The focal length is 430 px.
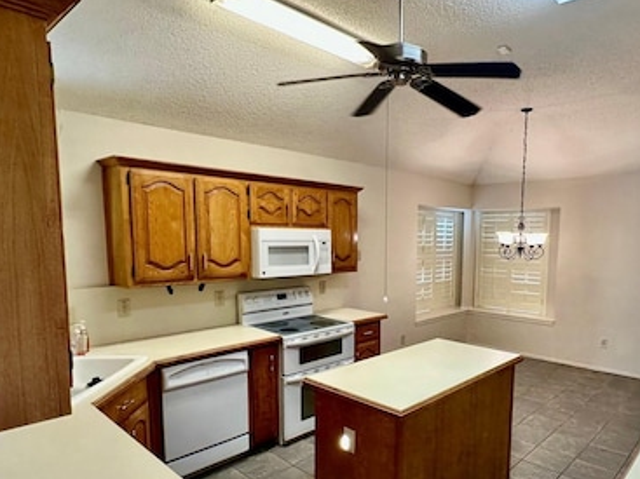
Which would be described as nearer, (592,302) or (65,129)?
(65,129)

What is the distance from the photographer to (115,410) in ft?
7.89

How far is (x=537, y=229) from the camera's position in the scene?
543 cm

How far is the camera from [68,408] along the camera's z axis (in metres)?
1.27

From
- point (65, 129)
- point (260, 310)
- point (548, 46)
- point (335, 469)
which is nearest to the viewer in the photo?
point (335, 469)

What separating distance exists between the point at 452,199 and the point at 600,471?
389 cm

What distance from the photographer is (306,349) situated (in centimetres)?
348

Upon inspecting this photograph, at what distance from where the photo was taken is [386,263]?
510cm

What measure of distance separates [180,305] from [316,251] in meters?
1.19

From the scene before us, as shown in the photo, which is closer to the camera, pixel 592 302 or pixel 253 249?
pixel 253 249

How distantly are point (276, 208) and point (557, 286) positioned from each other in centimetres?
380

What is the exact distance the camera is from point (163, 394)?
2.87 meters

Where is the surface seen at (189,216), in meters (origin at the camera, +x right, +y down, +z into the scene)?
(-0.88, -0.13, 3.32)

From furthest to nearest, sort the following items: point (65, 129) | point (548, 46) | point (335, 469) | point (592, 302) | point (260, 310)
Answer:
point (592, 302) > point (260, 310) > point (65, 129) > point (548, 46) > point (335, 469)

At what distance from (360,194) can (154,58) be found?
248cm

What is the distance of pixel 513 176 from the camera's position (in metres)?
5.50

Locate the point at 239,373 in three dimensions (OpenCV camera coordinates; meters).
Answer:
(-0.55, 1.01, 3.20)

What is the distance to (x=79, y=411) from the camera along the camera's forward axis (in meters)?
1.96

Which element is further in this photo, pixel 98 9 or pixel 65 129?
pixel 65 129

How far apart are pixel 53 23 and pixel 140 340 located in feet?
8.55

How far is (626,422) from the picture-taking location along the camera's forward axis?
3.36 metres

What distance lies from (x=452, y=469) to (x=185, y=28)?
2849 millimetres

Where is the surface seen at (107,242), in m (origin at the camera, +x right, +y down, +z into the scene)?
(-1.43, 0.06, 3.34)
